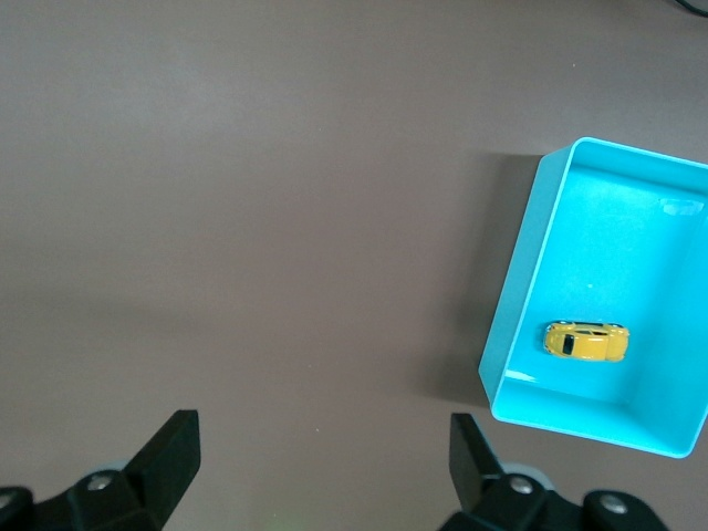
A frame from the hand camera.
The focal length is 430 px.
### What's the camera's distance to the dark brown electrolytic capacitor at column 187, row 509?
I can't find the dark brown electrolytic capacitor in this picture.

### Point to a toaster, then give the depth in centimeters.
I don't see any toaster in this image.

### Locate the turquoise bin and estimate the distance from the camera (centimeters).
column 520, row 288, 47.4cm

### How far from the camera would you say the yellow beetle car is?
53.4cm

